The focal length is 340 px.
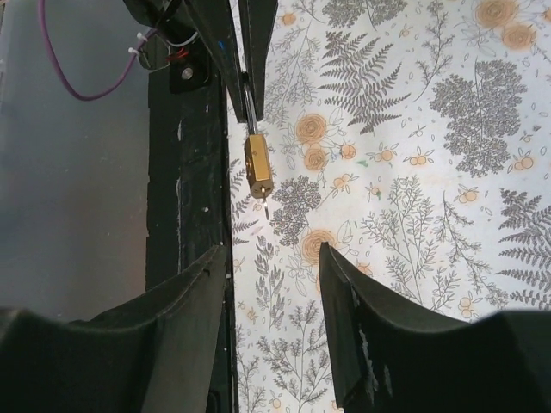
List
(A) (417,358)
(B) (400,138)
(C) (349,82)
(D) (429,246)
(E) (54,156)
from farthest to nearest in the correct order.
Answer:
(E) (54,156) > (C) (349,82) > (B) (400,138) > (D) (429,246) > (A) (417,358)

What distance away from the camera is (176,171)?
47.5 cm

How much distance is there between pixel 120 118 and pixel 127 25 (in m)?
0.183

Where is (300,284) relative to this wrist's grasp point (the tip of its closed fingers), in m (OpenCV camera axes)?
(0.028, 0.064, 0.229)

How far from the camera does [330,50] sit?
1.417 feet

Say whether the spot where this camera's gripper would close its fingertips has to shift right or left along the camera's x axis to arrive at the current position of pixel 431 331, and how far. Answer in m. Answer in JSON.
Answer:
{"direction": "right", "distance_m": 0.021}

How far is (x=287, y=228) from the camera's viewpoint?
0.398 m

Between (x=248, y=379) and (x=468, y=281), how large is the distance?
0.830 feet

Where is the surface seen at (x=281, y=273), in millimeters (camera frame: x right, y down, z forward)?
(7, 72, 389)

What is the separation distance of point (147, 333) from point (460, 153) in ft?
1.216

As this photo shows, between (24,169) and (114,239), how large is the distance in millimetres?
270

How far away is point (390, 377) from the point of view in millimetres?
60

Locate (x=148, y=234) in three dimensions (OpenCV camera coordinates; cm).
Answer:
(-17.7, 3.4, 46.9)

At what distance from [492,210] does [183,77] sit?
17.32 inches

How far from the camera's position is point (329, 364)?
34.9 cm

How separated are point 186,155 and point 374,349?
0.447 metres

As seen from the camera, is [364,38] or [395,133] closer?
[395,133]

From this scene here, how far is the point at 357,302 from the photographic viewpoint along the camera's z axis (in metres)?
0.086

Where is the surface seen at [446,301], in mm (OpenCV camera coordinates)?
(165, 88, 325)

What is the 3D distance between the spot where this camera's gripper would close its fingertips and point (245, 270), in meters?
0.264

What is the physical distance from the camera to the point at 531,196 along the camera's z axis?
31.9cm

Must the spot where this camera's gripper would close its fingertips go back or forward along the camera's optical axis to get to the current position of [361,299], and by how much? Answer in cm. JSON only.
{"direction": "back", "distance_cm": 6.3}

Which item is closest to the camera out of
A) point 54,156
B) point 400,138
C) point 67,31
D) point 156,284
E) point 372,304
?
point 372,304

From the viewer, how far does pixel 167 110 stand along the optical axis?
508 millimetres

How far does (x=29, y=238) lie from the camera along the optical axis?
557 mm

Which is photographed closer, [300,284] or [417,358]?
[417,358]

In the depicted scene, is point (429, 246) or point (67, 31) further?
point (67, 31)
